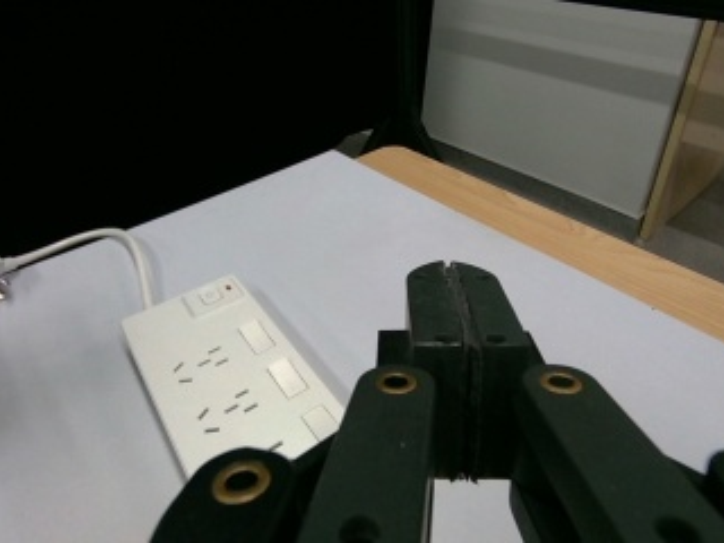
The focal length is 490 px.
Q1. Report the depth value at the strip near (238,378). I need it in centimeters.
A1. Approximately 30 centimeters.

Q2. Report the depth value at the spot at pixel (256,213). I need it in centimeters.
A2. Approximately 50 centimeters.

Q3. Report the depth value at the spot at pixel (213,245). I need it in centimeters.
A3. Approximately 46 centimeters.

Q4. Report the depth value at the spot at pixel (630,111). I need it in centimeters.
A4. Approximately 125 centimeters.

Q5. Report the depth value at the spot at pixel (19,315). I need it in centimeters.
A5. Approximately 41 centimeters.

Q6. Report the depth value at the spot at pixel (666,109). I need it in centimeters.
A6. Approximately 118 centimeters.

